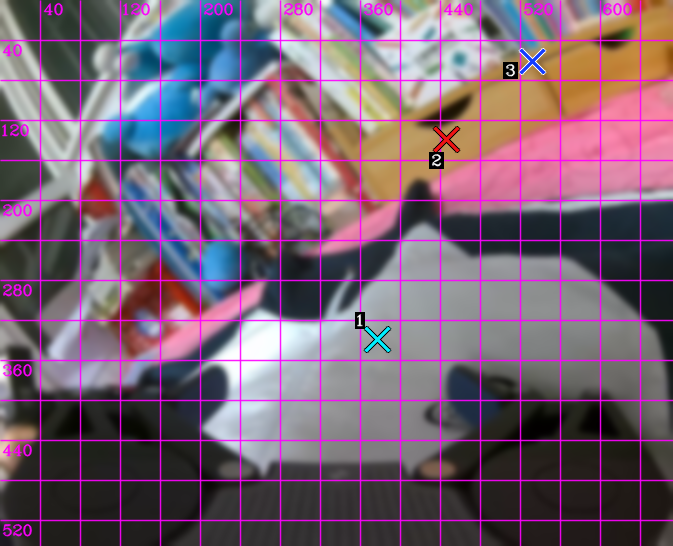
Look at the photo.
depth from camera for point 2 around 343 millimetres
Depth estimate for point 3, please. around 266 millimetres
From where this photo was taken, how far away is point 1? around 195 millimetres
